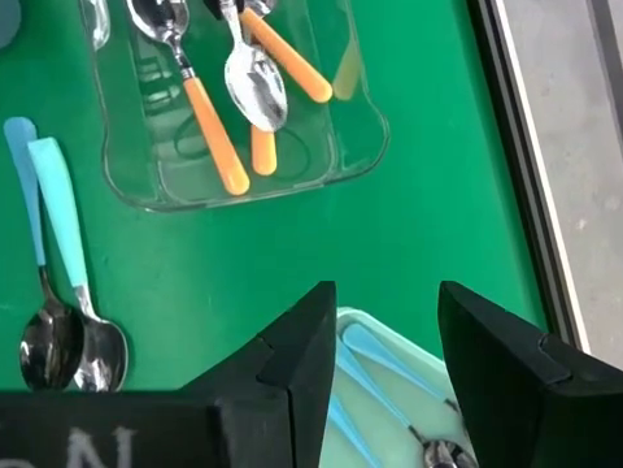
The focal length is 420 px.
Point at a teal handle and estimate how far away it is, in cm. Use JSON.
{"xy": [46, 155], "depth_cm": 30.3}
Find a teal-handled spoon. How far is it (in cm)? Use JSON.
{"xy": [104, 362], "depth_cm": 30.1}
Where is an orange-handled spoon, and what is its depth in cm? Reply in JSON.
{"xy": [291, 60], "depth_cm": 33.9}
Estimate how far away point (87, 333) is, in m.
0.305
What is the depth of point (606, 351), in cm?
146.0
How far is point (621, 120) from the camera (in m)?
1.515
